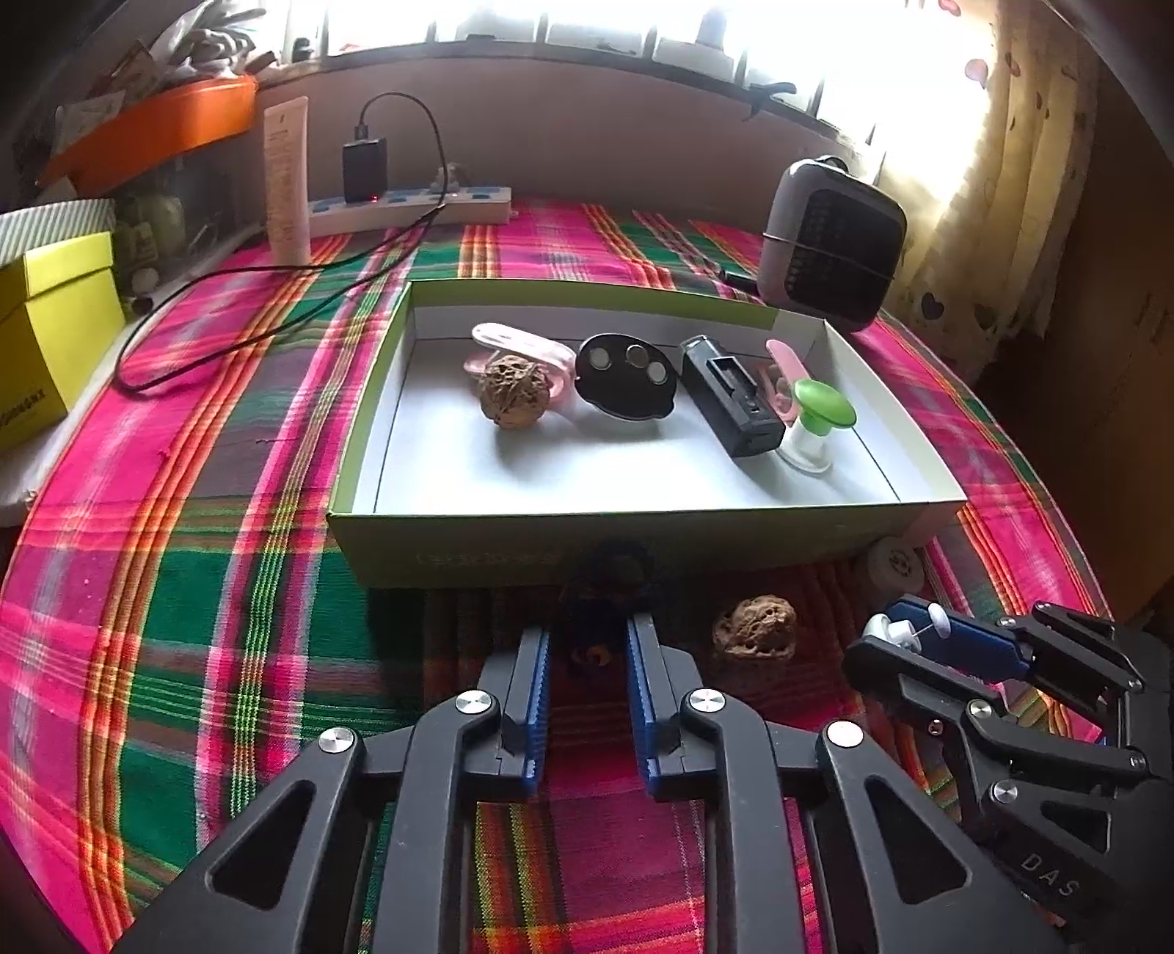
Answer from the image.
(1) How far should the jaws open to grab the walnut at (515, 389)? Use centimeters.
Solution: roughly 2.7 centimeters
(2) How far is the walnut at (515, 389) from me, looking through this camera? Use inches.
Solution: roughly 6.4 inches
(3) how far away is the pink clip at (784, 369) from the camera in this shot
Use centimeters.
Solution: roughly 20.7 centimeters
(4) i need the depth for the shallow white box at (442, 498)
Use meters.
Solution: roughly 0.152 meters
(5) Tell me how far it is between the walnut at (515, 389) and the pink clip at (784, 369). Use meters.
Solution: roughly 0.136 meters
